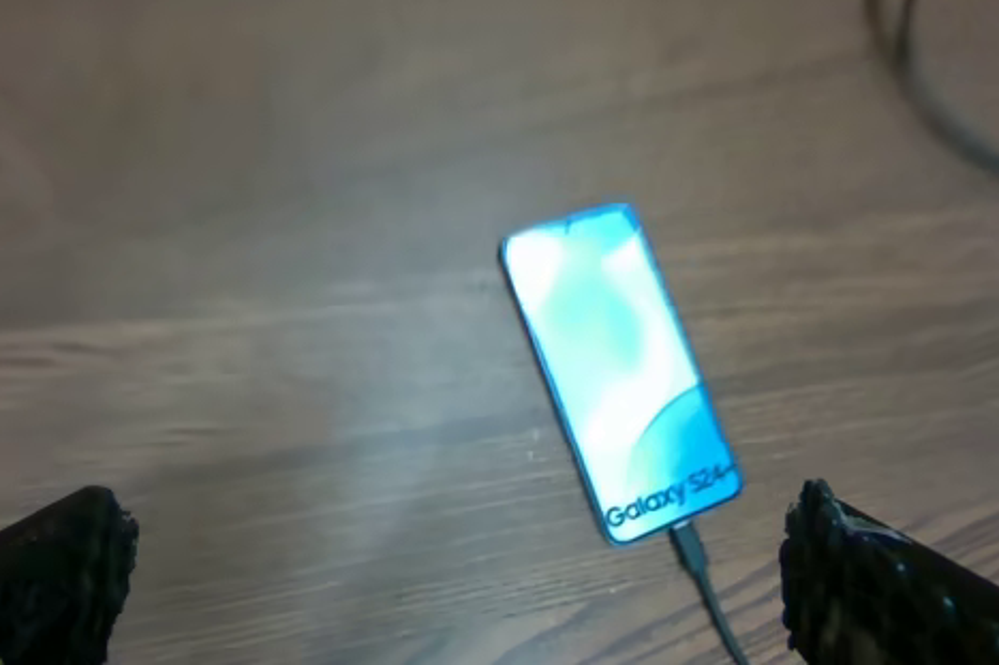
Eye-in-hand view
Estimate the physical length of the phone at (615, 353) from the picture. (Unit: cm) 15.8 centimetres.
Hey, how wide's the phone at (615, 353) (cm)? 7.6 centimetres.
